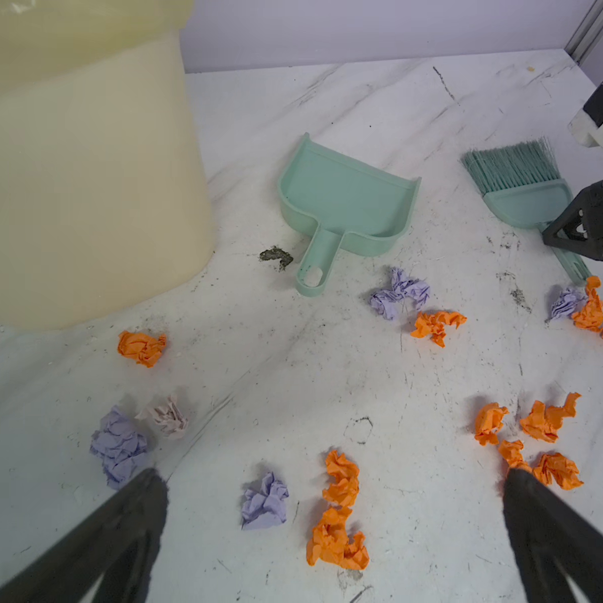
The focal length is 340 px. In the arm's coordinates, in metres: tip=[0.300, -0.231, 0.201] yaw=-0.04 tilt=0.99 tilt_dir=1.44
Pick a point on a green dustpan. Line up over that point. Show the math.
Green dustpan: pixel (348, 204)
Spot straight below the gripper: (302, 500)
Gap right in the image: about 0.039 m
Gap up in the image: about 0.266 m
Image right, in the arm's axes = (cos(yaw), sin(yaw)) = (cos(-0.04), sin(-0.04)) = (0.999, -0.040)
Image up, in the arm's axes = (-sin(yaw), cos(yaw)) = (0.040, 0.999)
Move = gap right * image right + gap up * image up = 0.039 * (0.999, -0.040) + 0.266 * (0.040, 0.999) = (0.050, 0.264) m
New position = tip + move = (0.300, -0.231) + (0.050, 0.264) = (0.350, 0.033) m
Length of the move = sqrt(0.050^2 + 0.264^2) = 0.269 m
Lined up before moving (within 0.02 m)? 0.269 >= 0.02, so no
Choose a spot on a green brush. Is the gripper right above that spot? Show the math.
Green brush: pixel (525, 191)
Spot straight below the gripper: (302, 500)
Gap right in the image: about 0.267 m
Gap up in the image: about 0.313 m
Image right, in the arm's axes = (cos(yaw), sin(yaw)) = (cos(-0.04), sin(-0.04)) = (0.999, -0.040)
Image up, in the arm's axes = (-sin(yaw), cos(yaw)) = (0.040, 0.999)
Move = gap right * image right + gap up * image up = 0.267 * (0.999, -0.040) + 0.313 * (0.040, 0.999) = (0.279, 0.302) m
New position = tip + move = (0.300, -0.231) + (0.279, 0.302) = (0.579, 0.071) m
Length of the move = sqrt(0.279^2 + 0.302^2) = 0.411 m
Lined up (within 0.02 m)? 0.411 >= 0.02, so no
